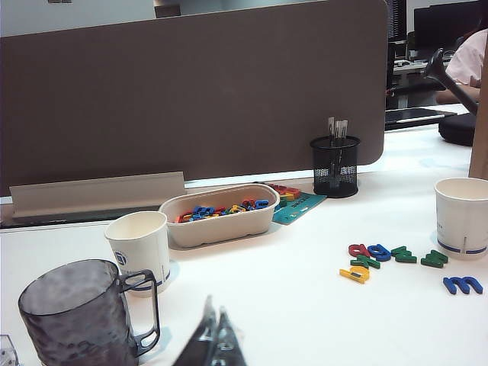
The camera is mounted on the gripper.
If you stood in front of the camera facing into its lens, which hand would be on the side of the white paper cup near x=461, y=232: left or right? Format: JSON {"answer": "left"}
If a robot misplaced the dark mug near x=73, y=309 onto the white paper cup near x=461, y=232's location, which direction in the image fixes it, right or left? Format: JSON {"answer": "left"}
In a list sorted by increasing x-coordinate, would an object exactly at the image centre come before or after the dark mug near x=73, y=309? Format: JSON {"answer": "after"}
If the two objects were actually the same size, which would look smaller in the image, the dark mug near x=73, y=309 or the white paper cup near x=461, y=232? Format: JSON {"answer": "the white paper cup"}
